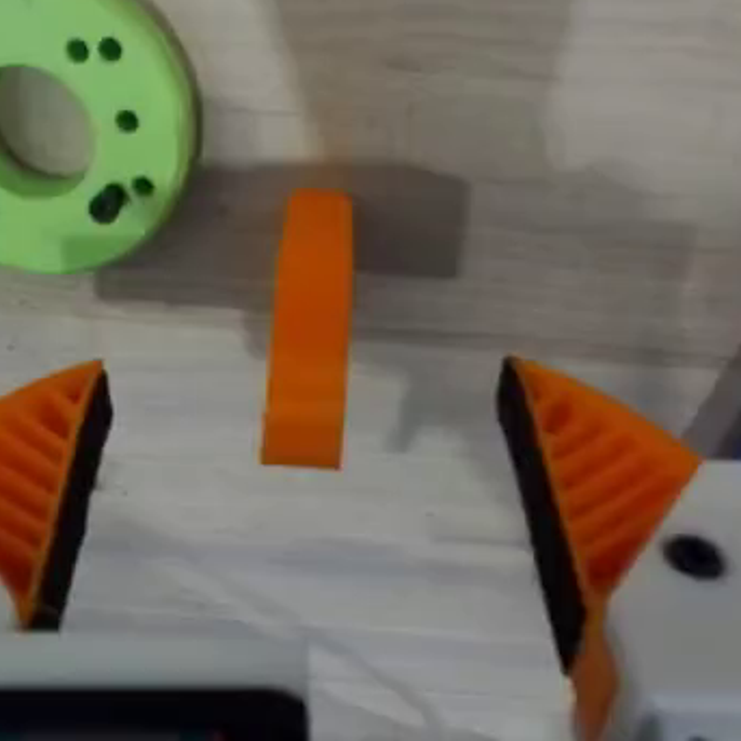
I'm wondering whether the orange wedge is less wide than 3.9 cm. yes
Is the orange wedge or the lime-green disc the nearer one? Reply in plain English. Between the lime-green disc and the orange wedge, the nearer to the camera turns out to be the orange wedge.
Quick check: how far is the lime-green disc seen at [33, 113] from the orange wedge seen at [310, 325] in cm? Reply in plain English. Measured in 3D, the distance from the lime-green disc to the orange wedge is 11.4 cm.
